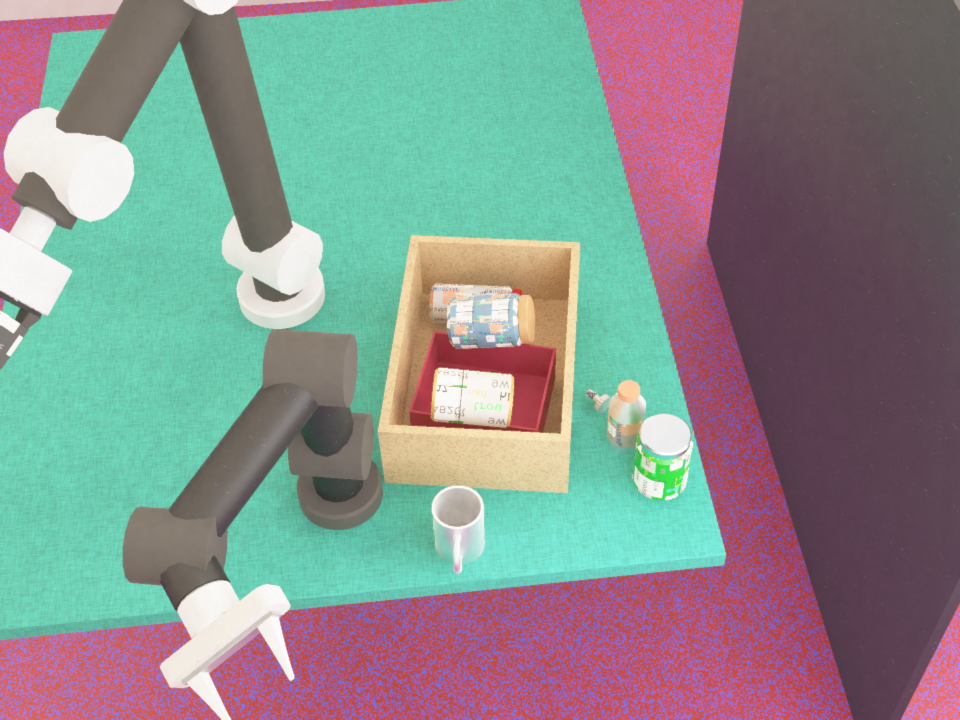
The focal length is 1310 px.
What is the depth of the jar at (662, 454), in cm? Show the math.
Physical size: about 12.3 cm
Edges: (656, 499), (668, 414)
Apparent size = sqrt((668 - 656)^2 + (499 - 414)^2) = 86 px
Depth = focal length * physical size / apparent size = 1310 * 12.3 / 86 = 187.4 cm
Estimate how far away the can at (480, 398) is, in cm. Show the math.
Physical size: about 10.9 cm
Edges: (432, 394), (512, 401)
Apparent size = sqrt((512 - 432)^2 + (401 - 394)^2) = 80 px
Depth = focal length * physical size / apparent size = 1310 * 10.9 / 80 = 178.5 cm
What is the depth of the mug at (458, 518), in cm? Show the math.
Physical size: about 11.6 cm
Edges: (457, 486), (460, 571)
Apparent size = sqrt((460 - 457)^2 + (571 - 486)^2) = 85 px
Depth = focal length * physical size / apparent size = 1310 * 11.6 / 85 = 178.8 cm
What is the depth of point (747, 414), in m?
2.89
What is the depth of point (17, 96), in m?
3.68
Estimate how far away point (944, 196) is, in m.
1.79
